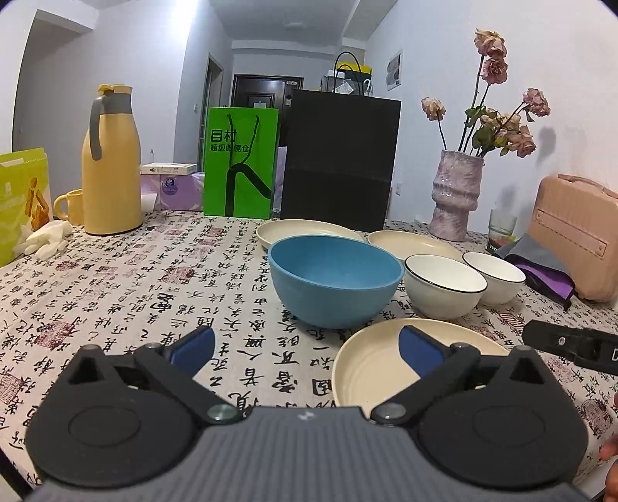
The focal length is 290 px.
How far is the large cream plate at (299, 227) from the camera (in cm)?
62.2
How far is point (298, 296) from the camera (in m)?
0.274
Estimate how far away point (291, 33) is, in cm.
354.0
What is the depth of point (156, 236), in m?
0.532
